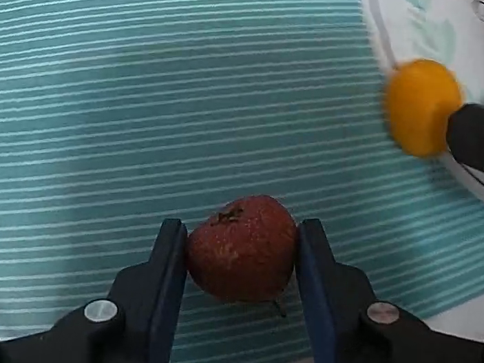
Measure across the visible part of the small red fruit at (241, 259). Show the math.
True size ≈ 2.9 cm
Opposite edges: (241, 198), (241, 302)
Size in pixels = 302 − 198 = 104 px
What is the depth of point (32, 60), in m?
0.148
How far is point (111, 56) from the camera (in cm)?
15.3
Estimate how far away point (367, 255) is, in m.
0.142
